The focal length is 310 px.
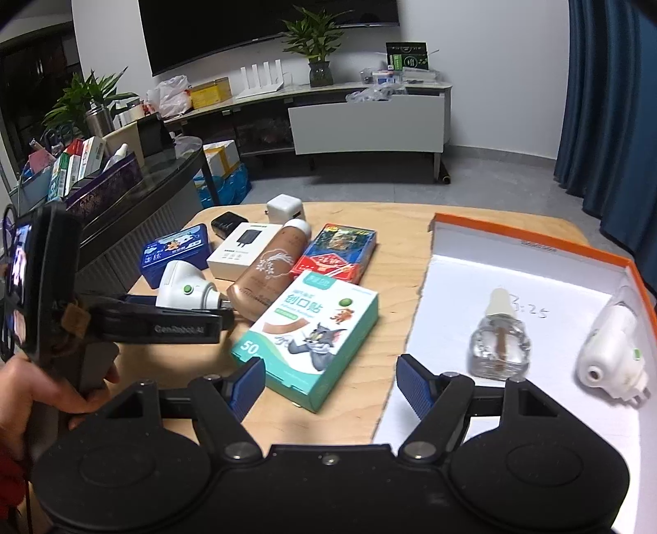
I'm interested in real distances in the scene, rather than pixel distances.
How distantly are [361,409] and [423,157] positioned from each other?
1.619 meters

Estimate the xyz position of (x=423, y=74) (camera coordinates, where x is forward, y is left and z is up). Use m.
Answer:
(1.100, -0.423, 0.979)

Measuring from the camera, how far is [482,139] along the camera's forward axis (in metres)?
1.425

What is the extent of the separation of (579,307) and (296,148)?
1192mm

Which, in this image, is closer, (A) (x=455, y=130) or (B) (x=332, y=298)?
(B) (x=332, y=298)

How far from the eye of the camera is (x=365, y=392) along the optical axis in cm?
21.3

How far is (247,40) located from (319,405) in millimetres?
1734

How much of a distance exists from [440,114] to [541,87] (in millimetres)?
825

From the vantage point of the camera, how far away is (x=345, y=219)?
0.382 m

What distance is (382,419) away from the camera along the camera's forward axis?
0.194 metres

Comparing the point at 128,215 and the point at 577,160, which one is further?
the point at 577,160

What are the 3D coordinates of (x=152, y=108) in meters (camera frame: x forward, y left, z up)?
(1.175, 0.923, 0.932)

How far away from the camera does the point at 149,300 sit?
24.4 centimetres

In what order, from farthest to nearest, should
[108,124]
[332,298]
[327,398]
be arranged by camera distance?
[108,124] > [332,298] > [327,398]

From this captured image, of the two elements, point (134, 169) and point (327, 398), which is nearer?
point (327, 398)

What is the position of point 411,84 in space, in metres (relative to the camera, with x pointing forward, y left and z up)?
(1.022, -0.328, 0.837)

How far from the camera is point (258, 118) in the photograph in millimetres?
1259

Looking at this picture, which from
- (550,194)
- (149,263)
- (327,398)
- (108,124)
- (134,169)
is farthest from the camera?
(550,194)

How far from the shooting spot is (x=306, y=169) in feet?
5.032

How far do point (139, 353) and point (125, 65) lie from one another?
2.214 m

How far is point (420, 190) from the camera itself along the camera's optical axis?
124.7 centimetres

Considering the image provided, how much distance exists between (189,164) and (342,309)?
476mm

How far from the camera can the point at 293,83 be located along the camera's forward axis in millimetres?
1361
